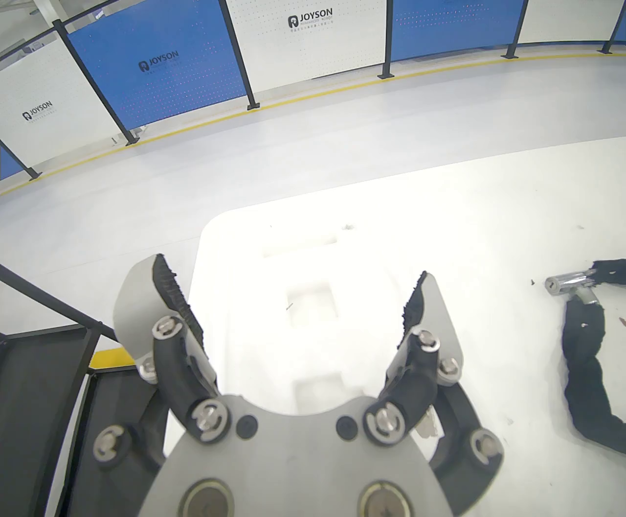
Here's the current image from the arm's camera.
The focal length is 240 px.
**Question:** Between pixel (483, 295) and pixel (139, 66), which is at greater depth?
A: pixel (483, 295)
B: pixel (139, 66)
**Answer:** B

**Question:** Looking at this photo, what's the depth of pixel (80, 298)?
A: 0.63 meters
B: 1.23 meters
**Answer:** B

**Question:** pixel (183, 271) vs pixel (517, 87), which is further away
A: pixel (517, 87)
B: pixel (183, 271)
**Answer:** A

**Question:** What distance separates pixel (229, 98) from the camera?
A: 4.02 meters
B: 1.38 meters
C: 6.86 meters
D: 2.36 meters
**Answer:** D

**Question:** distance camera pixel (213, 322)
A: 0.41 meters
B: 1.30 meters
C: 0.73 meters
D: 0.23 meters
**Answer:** D

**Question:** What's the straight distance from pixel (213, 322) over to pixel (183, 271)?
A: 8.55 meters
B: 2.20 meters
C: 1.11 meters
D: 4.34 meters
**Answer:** C

